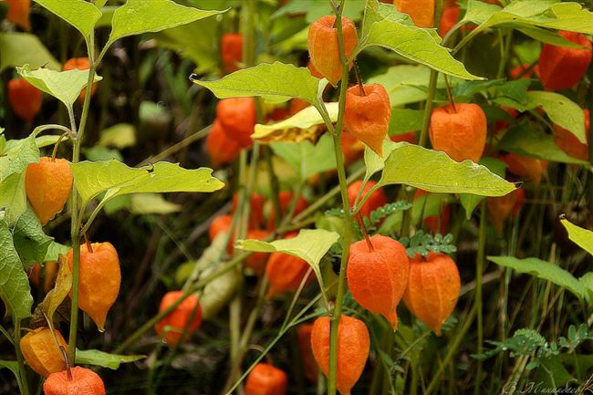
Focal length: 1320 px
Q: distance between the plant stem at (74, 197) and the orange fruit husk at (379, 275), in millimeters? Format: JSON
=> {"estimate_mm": 188}
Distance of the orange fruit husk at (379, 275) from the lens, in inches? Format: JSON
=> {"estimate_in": 30.0}
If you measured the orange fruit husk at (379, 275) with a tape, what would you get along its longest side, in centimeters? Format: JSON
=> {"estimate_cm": 5.6}
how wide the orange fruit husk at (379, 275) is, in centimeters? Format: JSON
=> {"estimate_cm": 3.6}
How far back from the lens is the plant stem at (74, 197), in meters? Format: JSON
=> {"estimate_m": 0.790}
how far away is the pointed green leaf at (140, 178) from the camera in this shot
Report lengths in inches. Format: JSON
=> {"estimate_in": 29.2}
